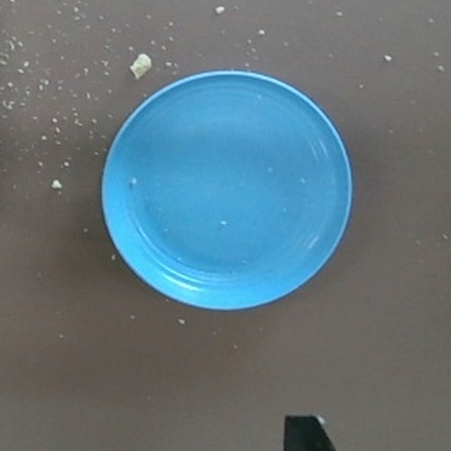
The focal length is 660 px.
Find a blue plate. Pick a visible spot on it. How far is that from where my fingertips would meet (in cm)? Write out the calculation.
Where the fingertips would meet: pixel (93, 430), depth ~ 16.4 cm
Blue plate: pixel (228, 170), depth ~ 53.9 cm
Forward = object depth - fingertip depth = 53.9 - 16.4 = 37.5 cm
Right of the fingertips ~ 8.7 cm
Down from the fingertips ~ -7.2 cm
Distance = sqrt(forward**2 + right**2 + down**2) = sqrt(37.5**2 + 8.7**2 + (-7.2)**2) = 39.2 cm
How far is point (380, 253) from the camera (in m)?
0.556
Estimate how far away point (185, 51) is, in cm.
52.1
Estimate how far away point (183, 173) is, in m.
0.541
